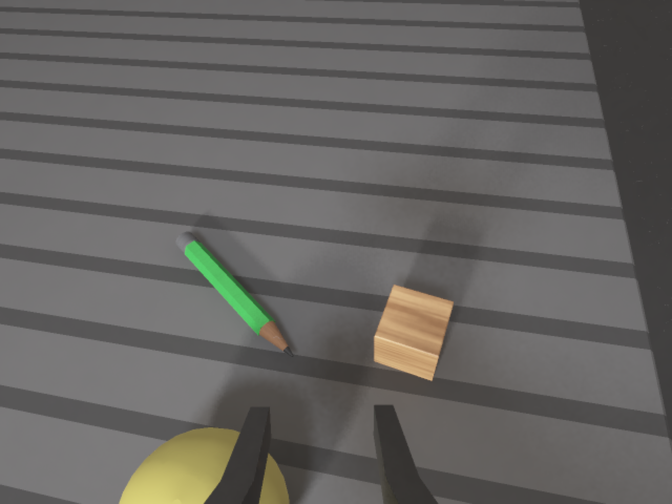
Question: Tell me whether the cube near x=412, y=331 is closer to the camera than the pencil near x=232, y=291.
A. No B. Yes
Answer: B.

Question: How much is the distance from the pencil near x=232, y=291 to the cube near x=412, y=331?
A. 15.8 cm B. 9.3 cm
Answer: B.

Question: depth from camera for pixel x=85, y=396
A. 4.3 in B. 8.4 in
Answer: B.

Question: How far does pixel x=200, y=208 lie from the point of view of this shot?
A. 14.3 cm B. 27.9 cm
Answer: B.

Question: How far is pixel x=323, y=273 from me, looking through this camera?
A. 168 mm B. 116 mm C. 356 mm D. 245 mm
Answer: D.

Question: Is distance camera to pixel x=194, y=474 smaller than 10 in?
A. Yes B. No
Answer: A.

